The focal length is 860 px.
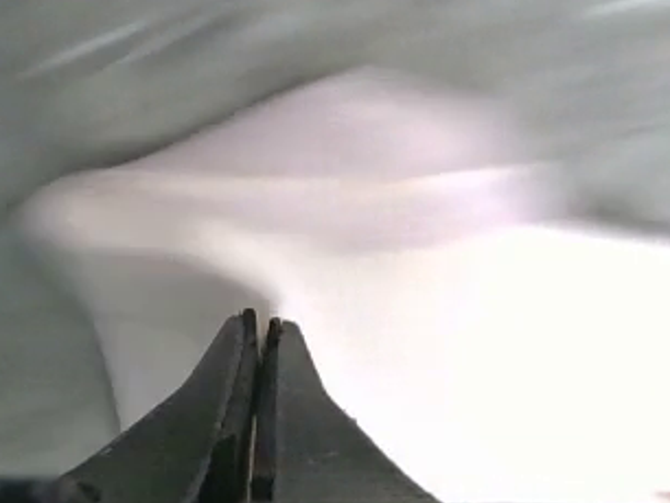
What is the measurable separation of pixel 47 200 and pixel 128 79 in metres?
0.031

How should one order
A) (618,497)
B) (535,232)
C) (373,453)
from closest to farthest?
(373,453) < (535,232) < (618,497)

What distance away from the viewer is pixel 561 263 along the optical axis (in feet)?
0.882

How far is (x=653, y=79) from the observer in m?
0.254

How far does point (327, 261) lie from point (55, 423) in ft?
0.260

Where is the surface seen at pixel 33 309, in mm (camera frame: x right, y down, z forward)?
(-68, 13, 192)

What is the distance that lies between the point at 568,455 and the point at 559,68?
0.152 metres

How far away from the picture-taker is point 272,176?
20.5cm

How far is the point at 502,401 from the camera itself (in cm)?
28.5

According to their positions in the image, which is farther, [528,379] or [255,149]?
[528,379]

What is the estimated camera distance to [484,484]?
0.989ft

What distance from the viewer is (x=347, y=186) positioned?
216 mm

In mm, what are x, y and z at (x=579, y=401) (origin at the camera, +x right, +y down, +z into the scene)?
(85, 52, 304)

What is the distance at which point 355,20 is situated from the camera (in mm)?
196

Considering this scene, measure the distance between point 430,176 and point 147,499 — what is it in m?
0.165

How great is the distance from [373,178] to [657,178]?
109mm

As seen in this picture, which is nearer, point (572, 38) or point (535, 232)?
point (572, 38)

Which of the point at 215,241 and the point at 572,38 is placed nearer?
the point at 215,241

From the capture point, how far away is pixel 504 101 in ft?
0.754

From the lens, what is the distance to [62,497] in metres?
0.040

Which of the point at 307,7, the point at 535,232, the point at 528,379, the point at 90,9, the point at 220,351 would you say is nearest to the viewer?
the point at 220,351

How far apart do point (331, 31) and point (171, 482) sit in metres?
0.136

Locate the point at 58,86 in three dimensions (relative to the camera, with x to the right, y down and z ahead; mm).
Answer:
(-56, -33, 170)
